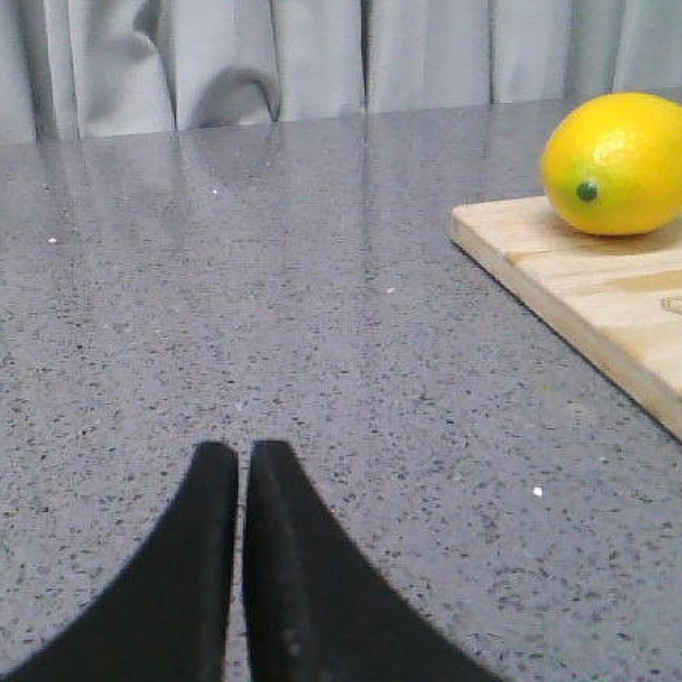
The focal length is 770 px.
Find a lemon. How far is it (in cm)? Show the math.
Position in the image: (625, 159)
Opposite edges: (622, 92), (622, 234)
Size in pixels = 234 - 92 = 142 px
Real size ≈ 6.5 cm
Distance from the camera = focal length × real size / size in pixels = 770 × 6.5 / 142 = 35.2 cm
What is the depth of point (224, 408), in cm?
29.0
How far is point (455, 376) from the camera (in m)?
0.300
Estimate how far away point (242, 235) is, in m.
0.458
